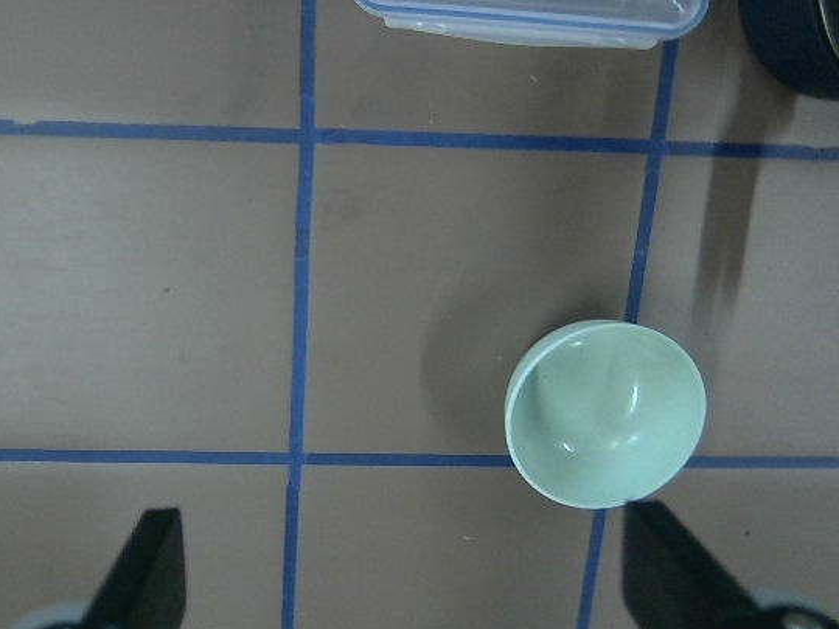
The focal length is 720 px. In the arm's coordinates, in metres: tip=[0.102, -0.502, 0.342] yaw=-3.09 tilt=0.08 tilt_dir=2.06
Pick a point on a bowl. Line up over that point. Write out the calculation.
Bowl: at (606, 396)
Going straight down, the gripper lands at: (346, 253)
Gap right in the picture ≈ 0.187 m
Gap up in the picture ≈ -0.113 m
Picture right, in the arm's axes = (cos(yaw), sin(yaw)) = (cos(-3.09), sin(-3.09)) = (-0.999, -0.052)
Picture up, in the arm's axes = (-sin(yaw), cos(yaw)) = (0.052, -0.999)
Move = gap right * picture right + gap up * picture up = 0.187 * (-0.999, -0.052) + (-0.113) * (0.052, -0.999) = (-0.193, 0.103) m
New position = tip + move = (0.102, -0.502) + (-0.193, 0.103) = (-0.091, -0.399) m
Distance to move = sqrt((-0.193)^2 + 0.103^2) = 0.219 m
Lined up already (within 0.02 m)? 0.219 >= 0.02, so no
